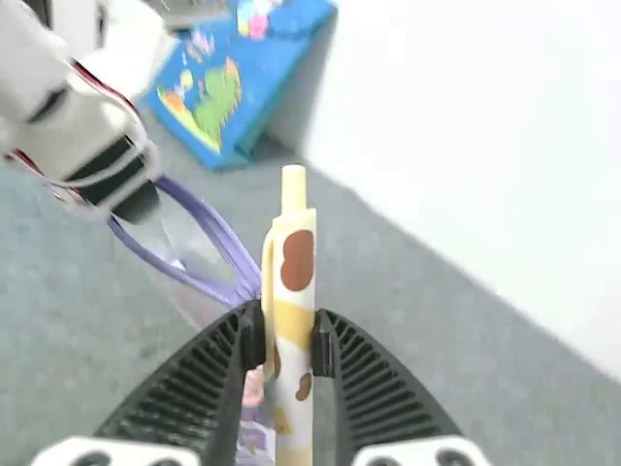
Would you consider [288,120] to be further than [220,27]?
Yes

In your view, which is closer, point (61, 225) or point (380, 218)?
point (61, 225)

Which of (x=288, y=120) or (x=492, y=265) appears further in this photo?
(x=288, y=120)

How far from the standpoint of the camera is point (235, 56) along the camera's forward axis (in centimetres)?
59.5

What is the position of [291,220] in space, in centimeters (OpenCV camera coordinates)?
(-0.7, -0.3, 10.9)

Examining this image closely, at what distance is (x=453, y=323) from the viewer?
49.0 cm

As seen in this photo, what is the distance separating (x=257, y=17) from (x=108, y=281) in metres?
0.387

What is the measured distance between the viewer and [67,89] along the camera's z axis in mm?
187

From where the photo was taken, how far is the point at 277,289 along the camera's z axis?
11.4 centimetres

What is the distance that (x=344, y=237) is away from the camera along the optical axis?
1.835 ft

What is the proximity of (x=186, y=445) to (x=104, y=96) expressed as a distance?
0.174 metres

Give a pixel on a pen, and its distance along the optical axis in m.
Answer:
(291, 282), 0.112 m

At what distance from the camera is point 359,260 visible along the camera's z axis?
533 millimetres

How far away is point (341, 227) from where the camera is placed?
22.58 inches

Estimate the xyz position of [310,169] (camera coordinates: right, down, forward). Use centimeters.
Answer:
(-1.5, -9.7, 66.2)

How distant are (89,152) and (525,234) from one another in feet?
1.508

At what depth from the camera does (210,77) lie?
61.1cm

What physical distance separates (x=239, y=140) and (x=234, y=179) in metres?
0.053
